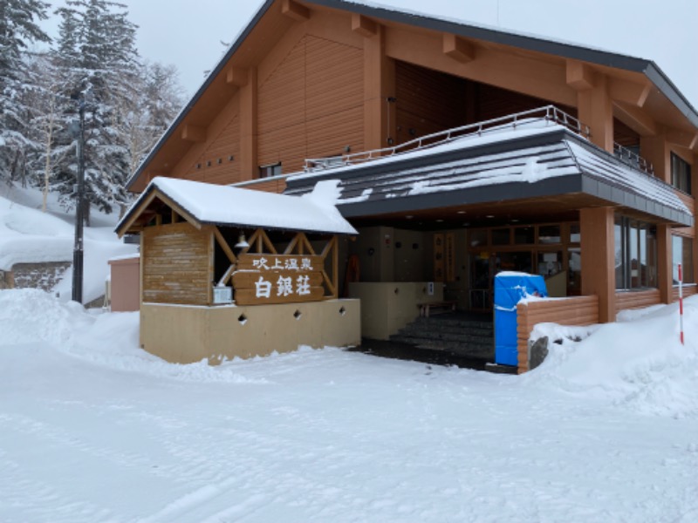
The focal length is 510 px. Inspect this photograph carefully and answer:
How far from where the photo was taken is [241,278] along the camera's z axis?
10891 millimetres

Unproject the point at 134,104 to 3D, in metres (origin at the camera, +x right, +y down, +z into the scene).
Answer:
(-15.57, -11.45, 37.25)

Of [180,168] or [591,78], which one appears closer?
[591,78]

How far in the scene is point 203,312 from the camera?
10.2 metres

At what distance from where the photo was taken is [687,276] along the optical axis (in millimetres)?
19422

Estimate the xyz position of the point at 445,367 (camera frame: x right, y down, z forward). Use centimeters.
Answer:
(192, 211, 1020)

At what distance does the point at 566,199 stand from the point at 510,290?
226 cm

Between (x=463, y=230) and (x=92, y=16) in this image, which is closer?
(x=463, y=230)

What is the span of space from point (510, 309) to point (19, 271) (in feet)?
82.7

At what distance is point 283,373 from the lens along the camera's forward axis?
31.4 ft

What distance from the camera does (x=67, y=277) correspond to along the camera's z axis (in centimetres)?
2769

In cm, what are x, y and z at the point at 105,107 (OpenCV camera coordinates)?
(-1783, -1126, 3747)

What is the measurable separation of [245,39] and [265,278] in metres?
11.8

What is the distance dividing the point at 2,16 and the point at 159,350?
122 ft

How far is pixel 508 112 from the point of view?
59.4ft

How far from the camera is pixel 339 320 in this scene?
13.0 meters

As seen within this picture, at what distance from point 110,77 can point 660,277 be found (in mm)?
38777

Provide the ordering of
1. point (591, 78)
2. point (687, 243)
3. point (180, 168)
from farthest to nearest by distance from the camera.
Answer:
point (180, 168) → point (687, 243) → point (591, 78)

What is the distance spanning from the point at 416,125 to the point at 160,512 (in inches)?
599

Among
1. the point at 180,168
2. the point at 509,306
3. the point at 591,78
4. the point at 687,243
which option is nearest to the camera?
the point at 509,306

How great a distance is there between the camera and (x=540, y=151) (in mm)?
10203

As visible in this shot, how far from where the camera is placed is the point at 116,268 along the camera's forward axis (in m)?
19.3

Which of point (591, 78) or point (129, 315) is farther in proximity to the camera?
point (129, 315)
